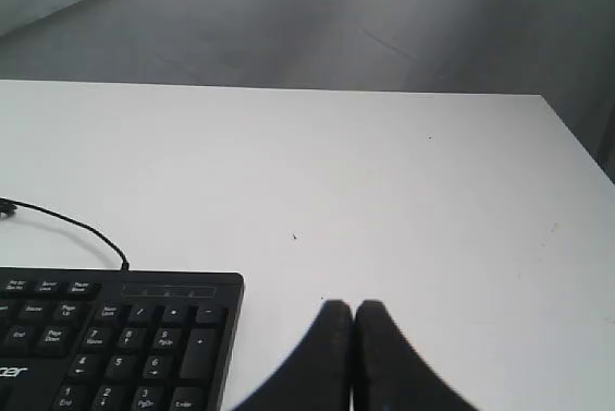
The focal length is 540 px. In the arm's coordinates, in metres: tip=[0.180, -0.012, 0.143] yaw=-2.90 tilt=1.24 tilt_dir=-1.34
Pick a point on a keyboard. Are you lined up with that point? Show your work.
Keyboard: pixel (109, 359)
Spot straight below the gripper: below the picture
Error right in the picture: about -0.123 m
Error up in the picture: about 0.108 m
Picture right, in the arm's axes = (cos(yaw), sin(yaw)) = (cos(-2.90), sin(-2.90)) = (-0.971, -0.239)
Picture up, in the arm's axes = (-sin(yaw), cos(yaw)) = (0.239, -0.971)
Move = error right * picture right + error up * picture up = -0.123 * (-0.971, -0.239) + 0.108 * (0.239, -0.971) = (0.145, -0.075) m
New position = tip + move = (0.180, -0.012) + (0.145, -0.075) = (0.325, -0.087) m
Distance to move = sqrt(0.145^2 + (-0.075)^2) = 0.163 m
Lined up (within 0.02 m)? 0.163 >= 0.02, so no
